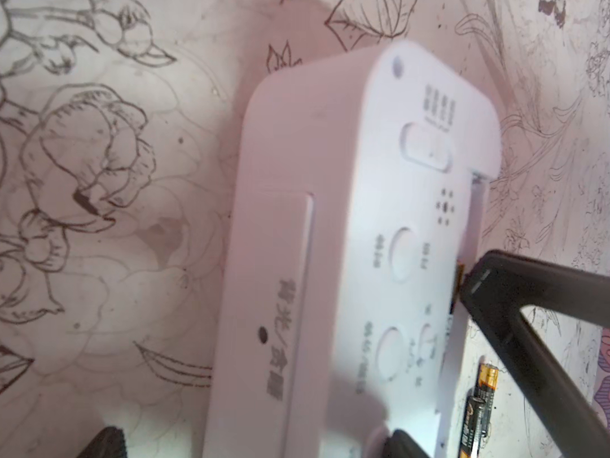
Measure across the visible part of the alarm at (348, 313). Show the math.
Real size ≈ 6.5 cm
Edge pixels: (222, 297), (450, 326)
Size in pixels = √((450 − 222)² + (326 − 297)²) = 230 px
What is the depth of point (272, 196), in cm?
9.2
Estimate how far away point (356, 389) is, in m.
0.084
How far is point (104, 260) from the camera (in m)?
0.094
